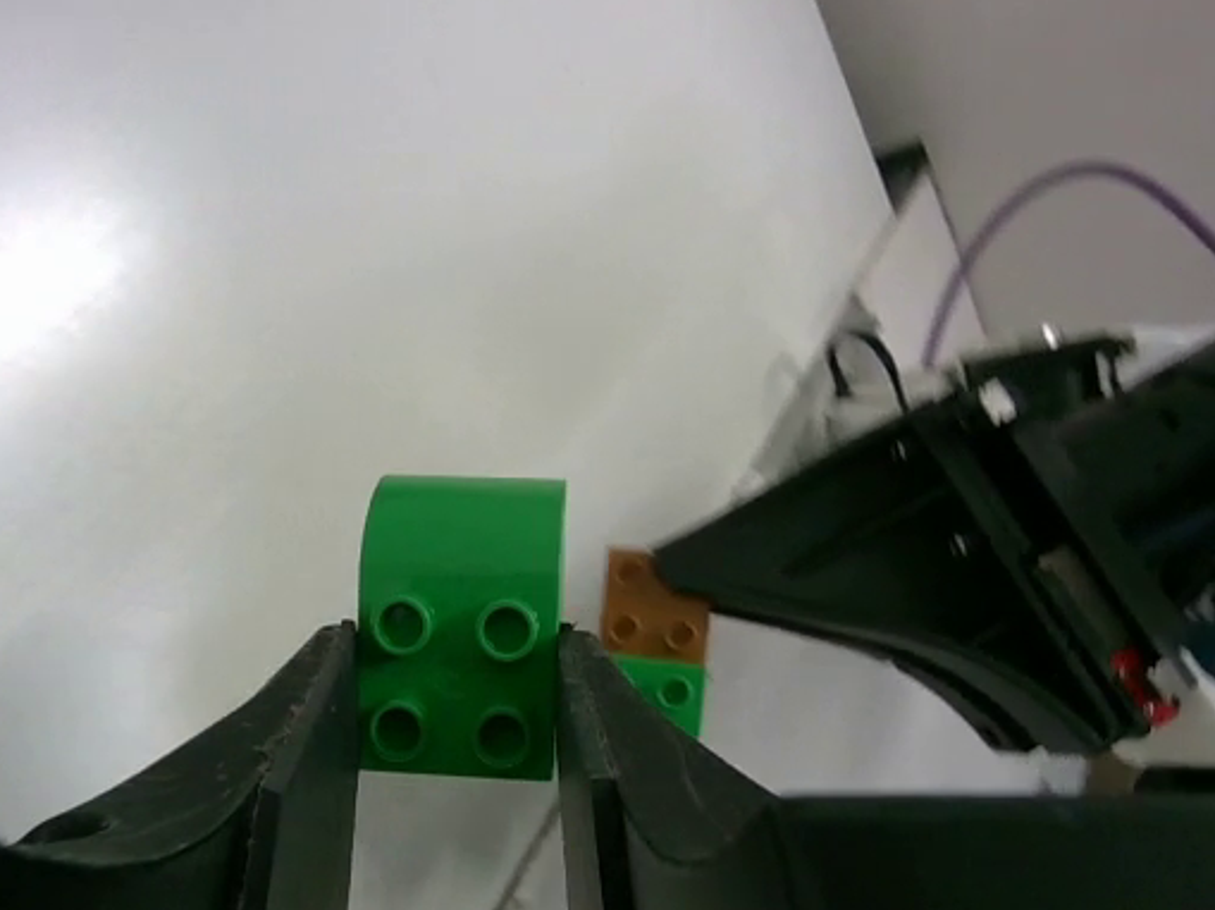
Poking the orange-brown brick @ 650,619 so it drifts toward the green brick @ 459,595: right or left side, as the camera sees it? right
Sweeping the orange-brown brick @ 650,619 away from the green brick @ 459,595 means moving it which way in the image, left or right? right
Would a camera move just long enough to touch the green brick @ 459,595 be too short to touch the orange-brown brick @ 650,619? yes
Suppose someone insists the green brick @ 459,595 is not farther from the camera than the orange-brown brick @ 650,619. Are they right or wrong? right
